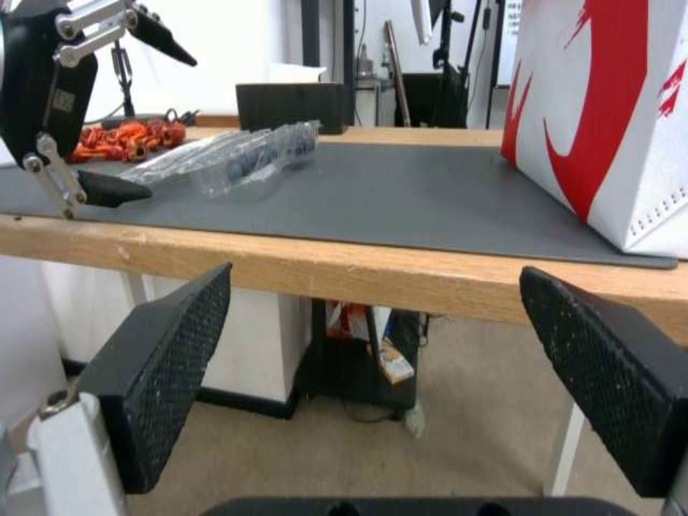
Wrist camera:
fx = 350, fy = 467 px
the surface at x=410, y=56 rearward offset from the surface at x=218, y=436: 1570 mm
greater camera distance (the surface at x=330, y=138, the surface at x=452, y=348): The surface at x=452, y=348
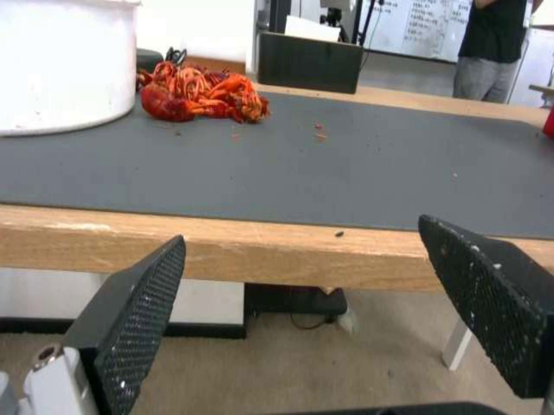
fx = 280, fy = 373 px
the surface at x=113, y=227 rearward offset from the surface at x=514, y=327: 87 mm
greater camera distance (the surface at x=433, y=116, the surface at x=177, y=242): The surface at x=433, y=116
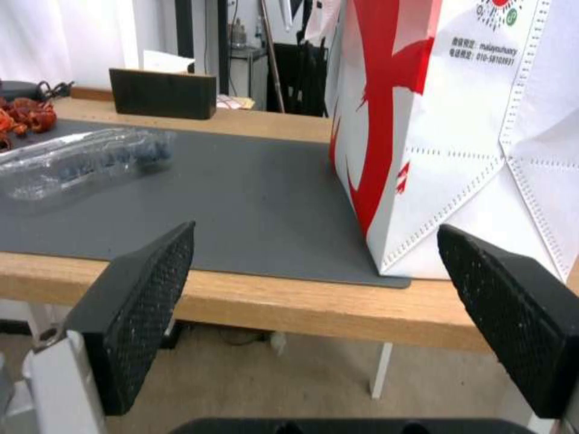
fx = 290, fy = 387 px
the surface at x=139, y=88 rearward offset from the surface at x=148, y=177: 262 mm
greater camera distance (the surface at x=94, y=146, the surface at x=280, y=71): The surface at x=280, y=71
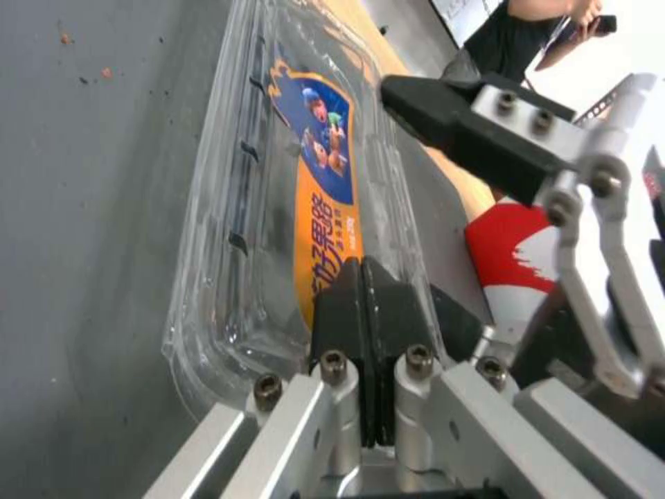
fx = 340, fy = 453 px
greater camera distance (the surface at x=122, y=320, the surface at x=420, y=180): The surface at x=420, y=180
